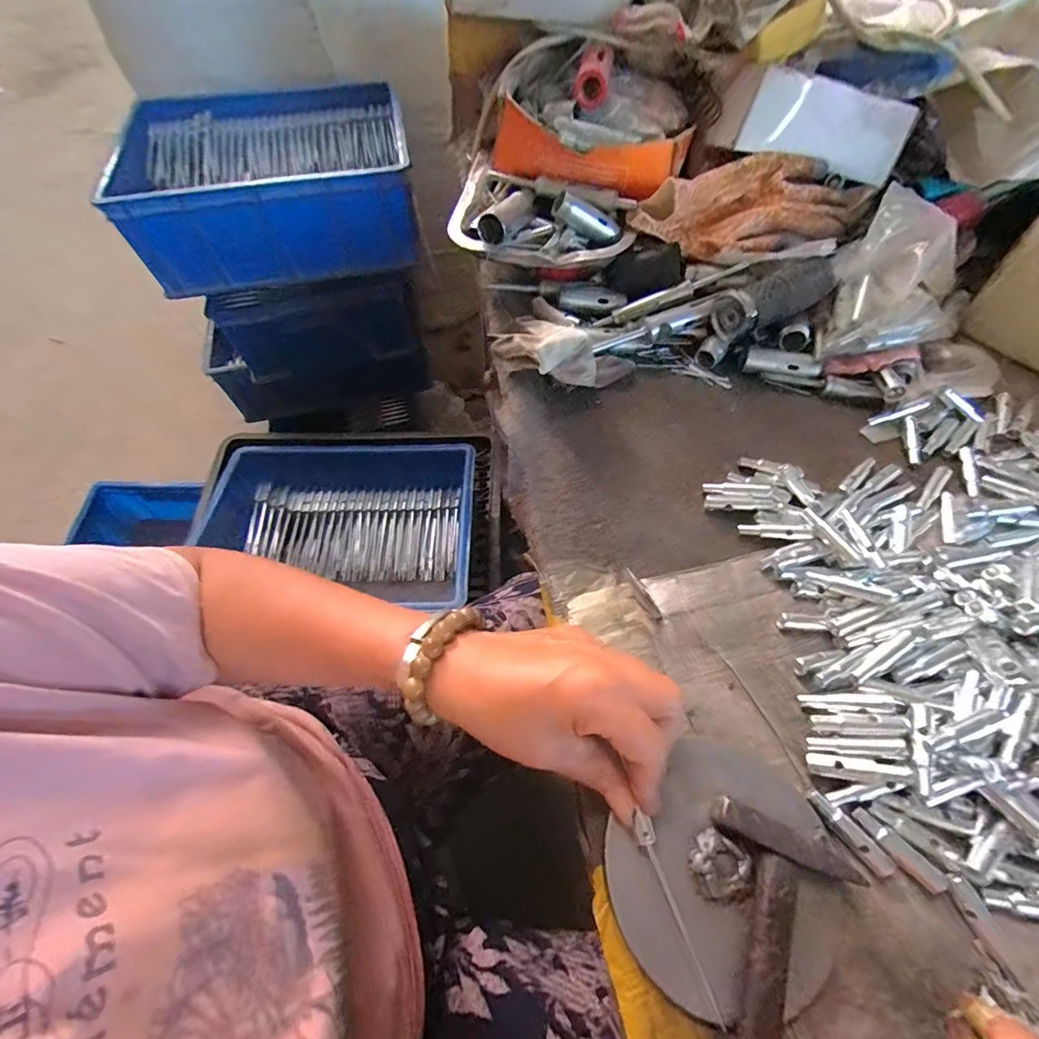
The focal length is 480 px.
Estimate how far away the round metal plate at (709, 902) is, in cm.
26.7
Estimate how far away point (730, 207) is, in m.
0.435
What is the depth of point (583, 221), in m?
0.457
